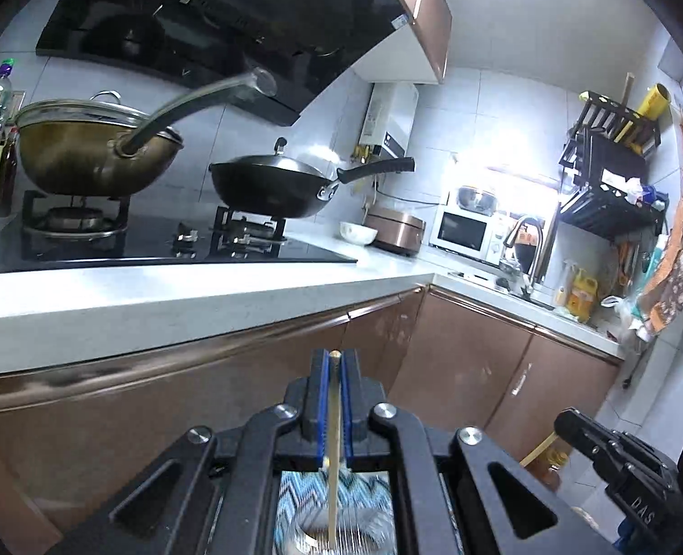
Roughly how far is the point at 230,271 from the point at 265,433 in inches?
10.87

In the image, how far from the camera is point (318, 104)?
1.007 metres

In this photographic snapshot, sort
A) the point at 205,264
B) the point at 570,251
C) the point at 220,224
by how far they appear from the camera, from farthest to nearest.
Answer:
the point at 570,251
the point at 220,224
the point at 205,264

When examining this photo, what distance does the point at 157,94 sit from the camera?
490mm

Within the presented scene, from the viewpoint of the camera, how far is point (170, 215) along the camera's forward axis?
67.6 cm

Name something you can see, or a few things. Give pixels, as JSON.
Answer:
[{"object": "thin pale wooden chopstick", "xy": [335, 431]}]

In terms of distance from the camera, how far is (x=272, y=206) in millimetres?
574

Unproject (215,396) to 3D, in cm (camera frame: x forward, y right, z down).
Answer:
(27.3, -14.3, 13.5)

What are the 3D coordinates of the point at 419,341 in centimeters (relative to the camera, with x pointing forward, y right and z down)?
(103.9, 30.6, 25.0)

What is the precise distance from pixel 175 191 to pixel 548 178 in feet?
5.695

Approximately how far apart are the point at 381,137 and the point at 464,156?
0.558 meters

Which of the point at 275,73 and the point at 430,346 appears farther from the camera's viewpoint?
the point at 430,346

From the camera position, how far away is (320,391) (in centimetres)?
8.9

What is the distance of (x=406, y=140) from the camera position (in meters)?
1.433

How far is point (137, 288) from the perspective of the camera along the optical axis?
0.187m

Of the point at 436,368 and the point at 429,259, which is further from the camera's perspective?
the point at 429,259

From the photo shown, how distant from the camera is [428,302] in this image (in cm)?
101.8

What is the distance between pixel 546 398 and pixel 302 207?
1.067m
